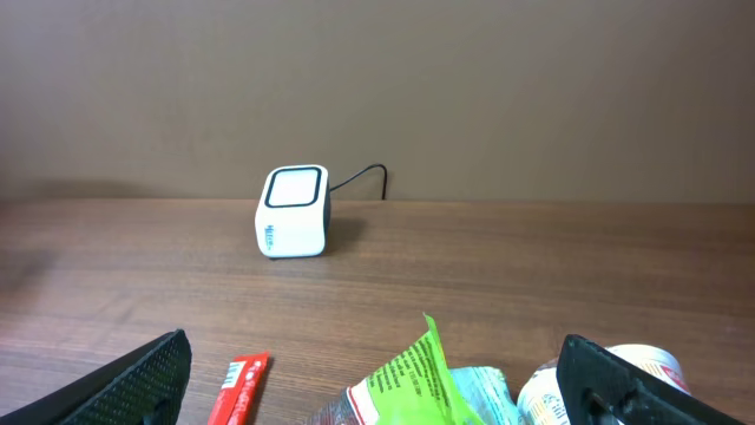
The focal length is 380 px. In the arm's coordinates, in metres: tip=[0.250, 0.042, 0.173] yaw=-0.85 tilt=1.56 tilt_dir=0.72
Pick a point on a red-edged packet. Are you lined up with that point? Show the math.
Red-edged packet: at (242, 370)
Where the gripper would land, going straight down: below the picture
Gap right in the picture ≈ -0.129 m
Gap up in the picture ≈ 0.167 m
Picture right, in the arm's axes = (cos(yaw), sin(yaw)) = (cos(-0.85), sin(-0.85)) = (0.660, -0.751)
Picture up, in the arm's axes = (-sin(yaw), cos(yaw)) = (0.751, 0.660)
Move = gap right * picture right + gap up * picture up = -0.129 * (0.660, -0.751) + 0.167 * (0.751, 0.660) = (0.040, 0.207) m
Goal = tip + move = (0.250, 0.042) + (0.040, 0.207) = (0.290, 0.249) m
Distance to move = sqrt(0.040^2 + 0.207^2) = 0.211 m
Lined up (within 0.02 m)? 0.211 >= 0.02, so no
